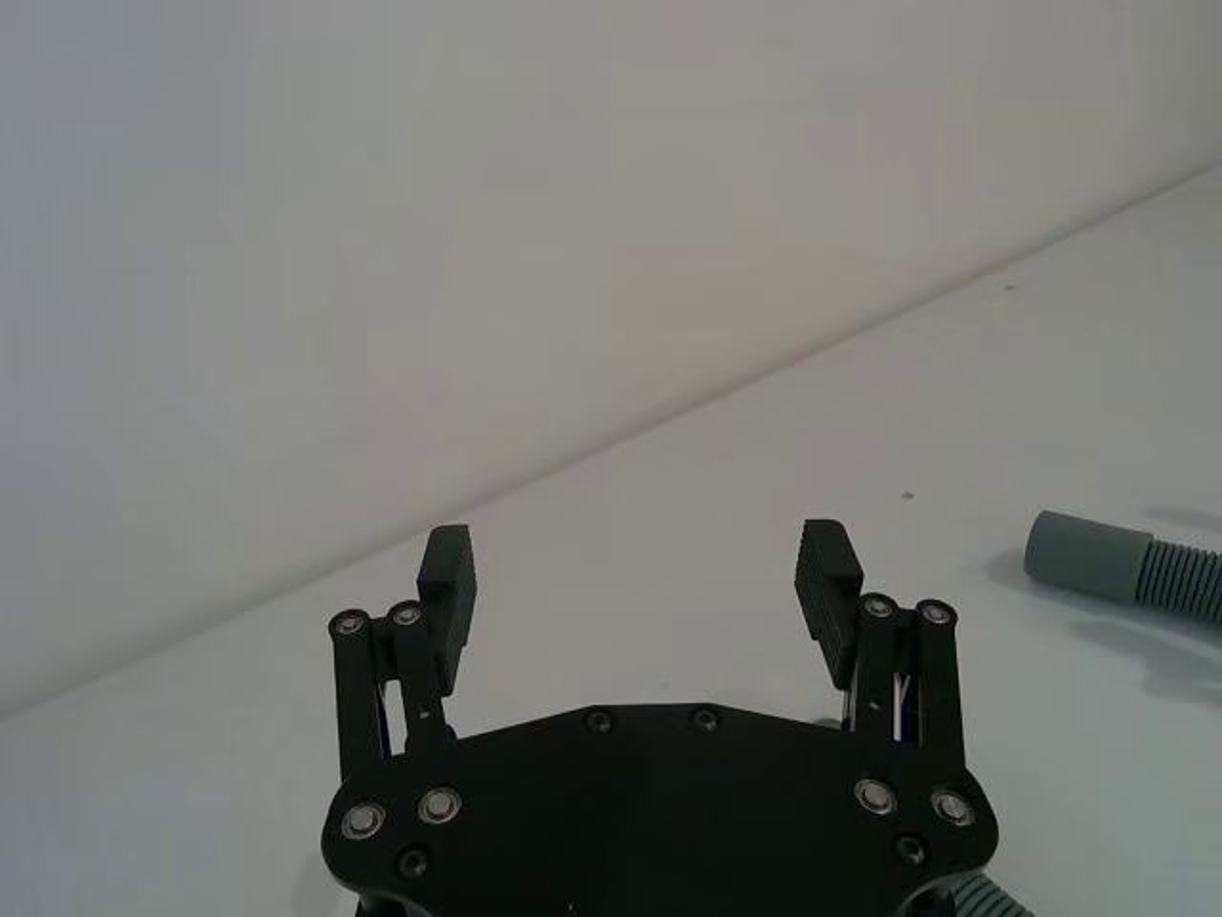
Question: Grasp planning: width of the grey cuff near column 1087, row 553?
1) 47 mm
2) 26 mm
Answer: 2

Question: depth of the grey cuff near column 1087, row 553
1) 542 mm
2) 274 mm
Answer: 2

